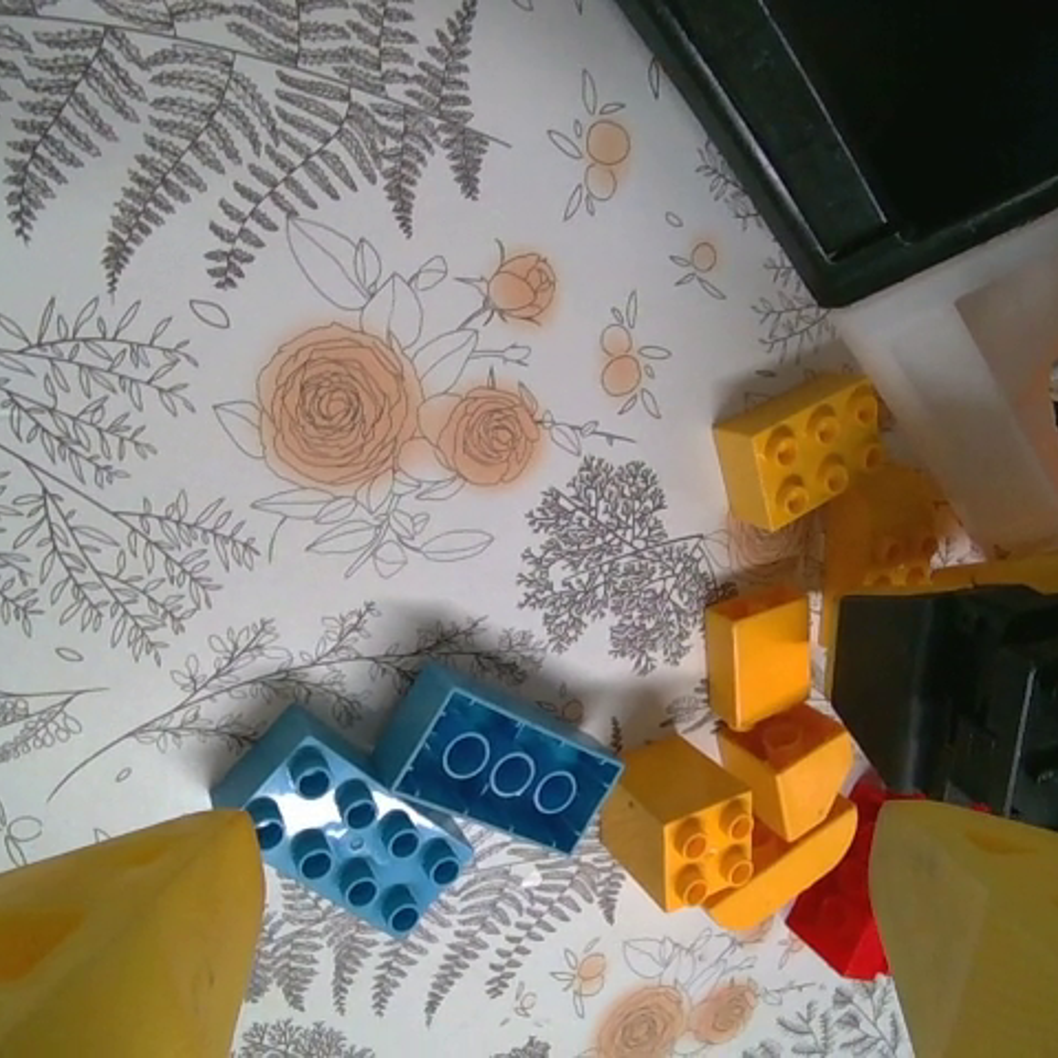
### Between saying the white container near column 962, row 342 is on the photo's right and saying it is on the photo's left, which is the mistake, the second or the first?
The second.

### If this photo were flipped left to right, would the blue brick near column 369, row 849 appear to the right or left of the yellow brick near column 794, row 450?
Right.

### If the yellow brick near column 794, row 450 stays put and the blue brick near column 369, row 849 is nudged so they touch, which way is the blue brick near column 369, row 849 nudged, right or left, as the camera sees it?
Right.

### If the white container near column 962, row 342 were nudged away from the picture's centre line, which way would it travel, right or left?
Right.

